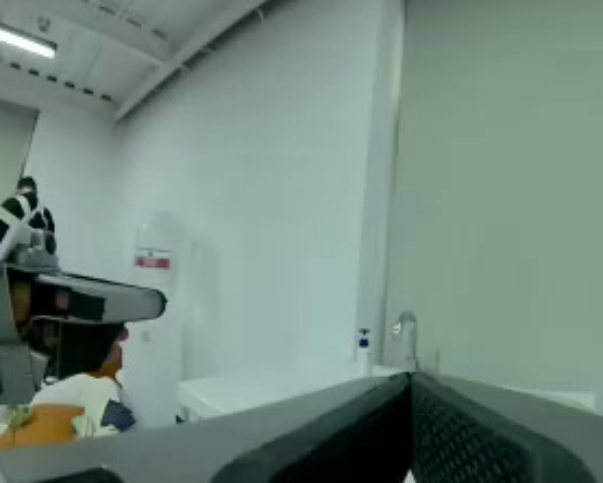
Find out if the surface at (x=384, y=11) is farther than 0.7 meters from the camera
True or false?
true
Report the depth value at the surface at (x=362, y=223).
The surface at (x=362, y=223) sits about 1.17 meters away.
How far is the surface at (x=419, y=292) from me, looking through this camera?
Estimated at 1.13 meters.
